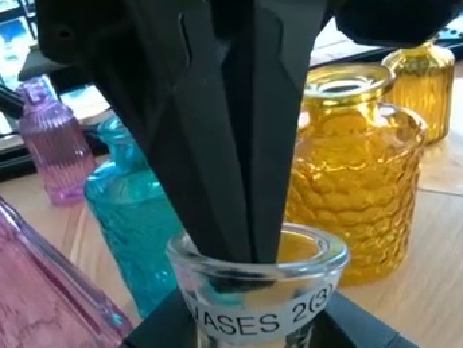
length the ribbed pink vase @ 50,127 please
Give it in mm.
It's about 132 mm long.

Give me the width of the ribbed pink vase @ 50,127, please. Give it in mm.
The ribbed pink vase @ 50,127: about 57 mm.

depth check: the round amber vase @ 354,174 vs the ribbed pink vase @ 50,127, which is farther
My answer is the ribbed pink vase.

Judging from the image, how far is the round amber vase @ 354,174 from the ribbed pink vase @ 50,127, in mm?
Straight line: 348 mm.

